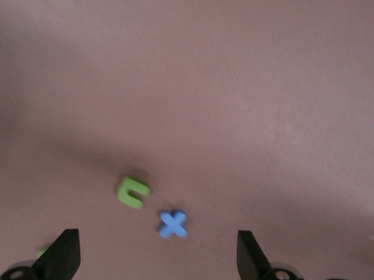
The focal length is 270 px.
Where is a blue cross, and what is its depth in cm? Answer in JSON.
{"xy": [174, 224], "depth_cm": 24.5}
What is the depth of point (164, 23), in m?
0.216
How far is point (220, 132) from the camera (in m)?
0.239
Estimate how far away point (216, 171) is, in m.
0.246
